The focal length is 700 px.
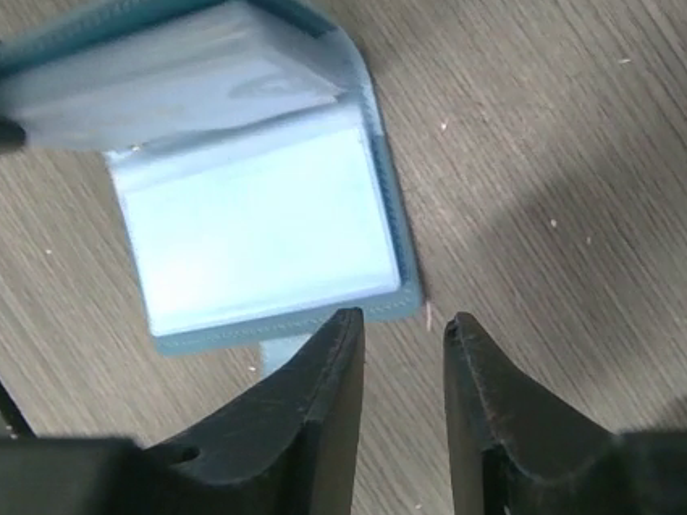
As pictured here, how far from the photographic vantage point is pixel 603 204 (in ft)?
0.66

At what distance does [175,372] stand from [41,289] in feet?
0.21

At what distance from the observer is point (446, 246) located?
0.727 feet

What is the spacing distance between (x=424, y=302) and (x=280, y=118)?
2.99 inches

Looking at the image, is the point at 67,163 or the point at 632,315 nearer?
the point at 632,315

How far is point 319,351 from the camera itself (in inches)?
4.65

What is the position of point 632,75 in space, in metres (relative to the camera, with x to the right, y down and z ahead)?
(0.083, -0.052, 0.191)

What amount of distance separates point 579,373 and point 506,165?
0.07 meters

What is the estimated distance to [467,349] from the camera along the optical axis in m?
0.11

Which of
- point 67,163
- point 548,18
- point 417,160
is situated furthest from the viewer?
point 67,163

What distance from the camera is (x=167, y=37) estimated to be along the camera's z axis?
0.549 feet

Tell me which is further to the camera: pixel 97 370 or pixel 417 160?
pixel 97 370

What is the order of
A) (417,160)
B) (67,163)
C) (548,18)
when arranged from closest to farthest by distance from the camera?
(548,18) → (417,160) → (67,163)

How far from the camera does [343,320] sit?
0.14 m

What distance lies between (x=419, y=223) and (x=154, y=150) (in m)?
0.10

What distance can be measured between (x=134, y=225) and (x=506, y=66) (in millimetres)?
143

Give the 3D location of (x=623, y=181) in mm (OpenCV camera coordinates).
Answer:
(82, -22, 198)

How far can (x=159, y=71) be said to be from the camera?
17.2 centimetres

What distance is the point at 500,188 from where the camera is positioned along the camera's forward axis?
0.21 meters

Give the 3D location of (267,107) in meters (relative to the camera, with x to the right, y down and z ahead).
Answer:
(-0.022, -0.045, 0.210)

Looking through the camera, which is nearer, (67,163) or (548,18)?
(548,18)

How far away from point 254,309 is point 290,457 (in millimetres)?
176

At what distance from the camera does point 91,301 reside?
0.28m
